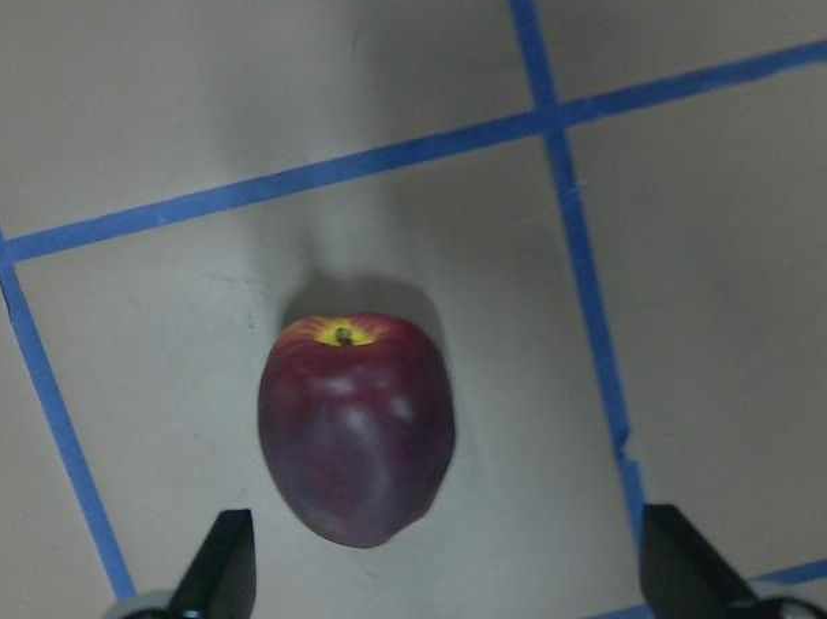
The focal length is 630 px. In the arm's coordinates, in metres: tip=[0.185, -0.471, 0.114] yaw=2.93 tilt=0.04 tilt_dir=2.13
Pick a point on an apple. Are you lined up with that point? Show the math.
Apple: at (356, 430)
Spot straight below the gripper: (423, 423)
Gap right in the picture ≈ -0.024 m
Gap up in the picture ≈ -0.001 m
Picture right, in the arm's axes = (cos(yaw), sin(yaw)) = (cos(2.93), sin(2.93)) = (-0.978, 0.210)
Picture up, in the arm's axes = (-sin(yaw), cos(yaw)) = (-0.210, -0.978)
Move = gap right × picture right + gap up × picture up = -0.024 × (-0.978, 0.210) + (-0.001) × (-0.210, -0.978) = (0.024, -0.004) m
Target = tip + move = (0.185, -0.471) + (0.024, -0.004) = (0.209, -0.475) m
Length of the move = √(0.024² + (-0.004)²) = 0.024 m
Lined up (within 0.02 m)? 0.024 ≥ 0.02, so no
